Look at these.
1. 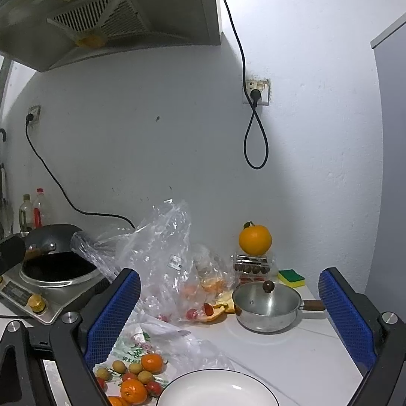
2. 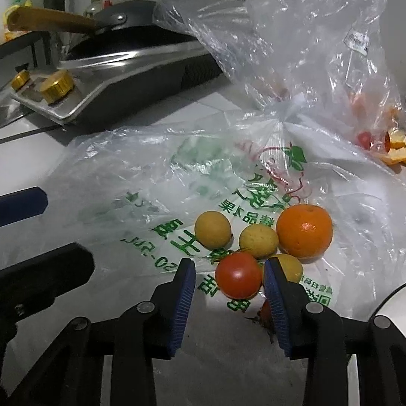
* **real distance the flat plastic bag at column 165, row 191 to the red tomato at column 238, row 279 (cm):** 10.2
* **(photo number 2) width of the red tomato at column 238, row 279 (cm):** 2.8
